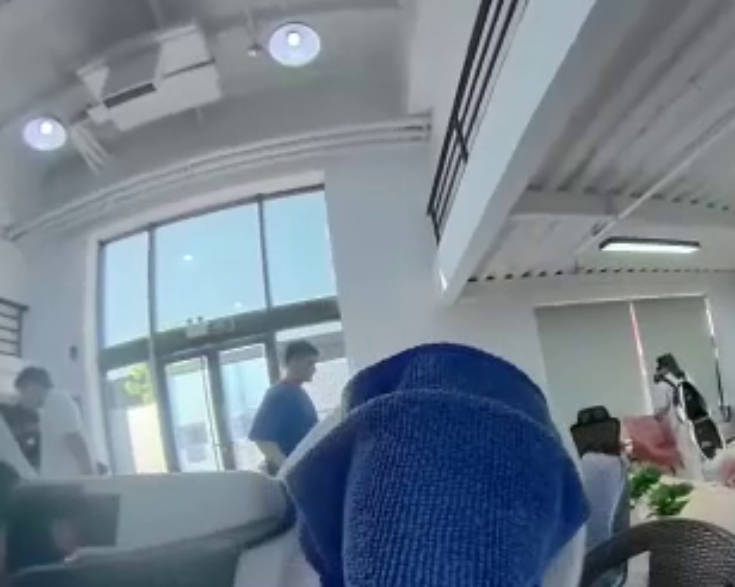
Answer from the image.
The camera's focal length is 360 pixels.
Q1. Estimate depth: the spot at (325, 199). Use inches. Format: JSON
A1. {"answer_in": 193.4}

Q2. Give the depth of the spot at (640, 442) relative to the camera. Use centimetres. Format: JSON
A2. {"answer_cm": 334.5}

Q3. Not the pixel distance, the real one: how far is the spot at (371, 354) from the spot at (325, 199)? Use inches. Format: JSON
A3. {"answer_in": 83.7}

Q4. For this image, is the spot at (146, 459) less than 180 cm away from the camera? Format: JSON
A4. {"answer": false}

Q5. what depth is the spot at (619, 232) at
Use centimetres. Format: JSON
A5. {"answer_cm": 301.3}

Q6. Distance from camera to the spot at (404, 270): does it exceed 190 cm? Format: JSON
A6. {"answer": true}

